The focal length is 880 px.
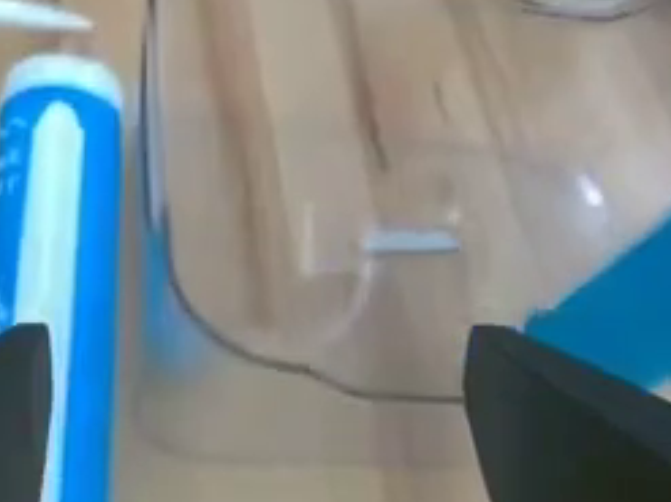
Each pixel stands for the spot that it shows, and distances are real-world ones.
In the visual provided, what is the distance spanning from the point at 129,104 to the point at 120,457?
0.505 feet

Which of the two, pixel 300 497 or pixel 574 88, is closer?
pixel 300 497

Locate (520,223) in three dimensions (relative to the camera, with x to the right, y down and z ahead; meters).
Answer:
(0.081, -0.013, 0.417)

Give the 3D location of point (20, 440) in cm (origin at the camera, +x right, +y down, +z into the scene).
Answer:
(-3.2, 1.9, 8.6)

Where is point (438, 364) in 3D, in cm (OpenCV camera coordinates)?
(3.9, 4.5, 36.2)

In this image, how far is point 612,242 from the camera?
0.43 metres

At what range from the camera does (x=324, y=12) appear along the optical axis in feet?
1.45

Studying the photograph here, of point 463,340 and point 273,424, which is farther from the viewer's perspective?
point 463,340

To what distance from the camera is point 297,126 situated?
399 millimetres

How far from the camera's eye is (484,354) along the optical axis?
0.11 m

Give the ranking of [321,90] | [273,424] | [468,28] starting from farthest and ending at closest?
1. [468,28]
2. [321,90]
3. [273,424]

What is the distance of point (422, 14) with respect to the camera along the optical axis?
1.531 ft

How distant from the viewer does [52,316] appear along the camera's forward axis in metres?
0.26

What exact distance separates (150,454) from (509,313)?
0.17 meters

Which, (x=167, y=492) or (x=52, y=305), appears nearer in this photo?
(x=52, y=305)

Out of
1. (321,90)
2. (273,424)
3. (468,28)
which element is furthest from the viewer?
(468,28)

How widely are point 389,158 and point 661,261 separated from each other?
14.1 cm

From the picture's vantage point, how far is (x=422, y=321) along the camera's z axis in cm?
36.9

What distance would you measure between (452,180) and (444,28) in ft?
0.32

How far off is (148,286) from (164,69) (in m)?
0.11

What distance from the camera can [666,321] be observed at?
0.31m

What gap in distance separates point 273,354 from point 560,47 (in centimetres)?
25.9

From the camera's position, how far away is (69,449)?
0.804ft
